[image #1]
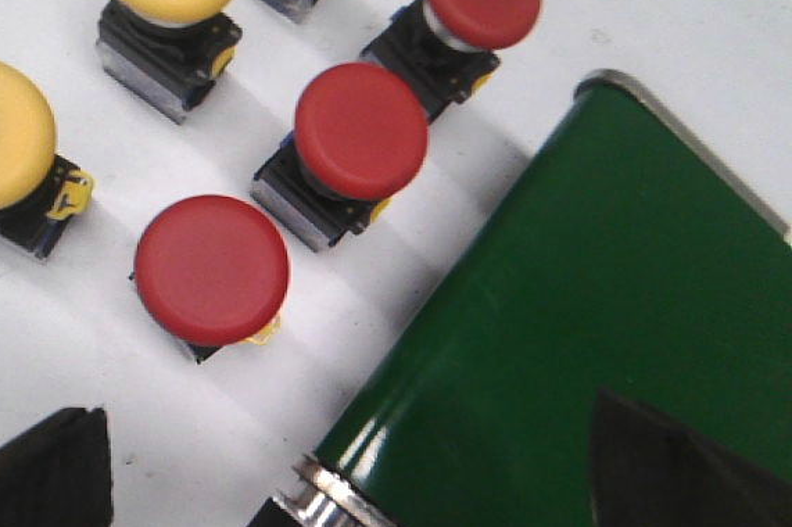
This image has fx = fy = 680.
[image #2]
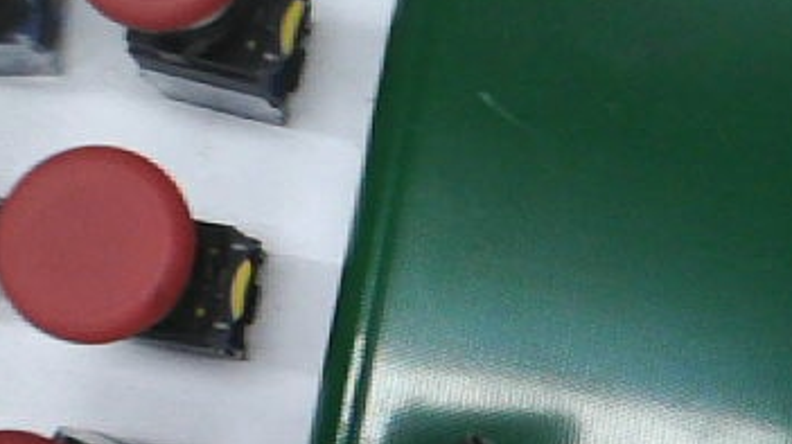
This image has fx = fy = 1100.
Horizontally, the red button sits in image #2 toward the left.
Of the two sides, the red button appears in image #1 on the left.
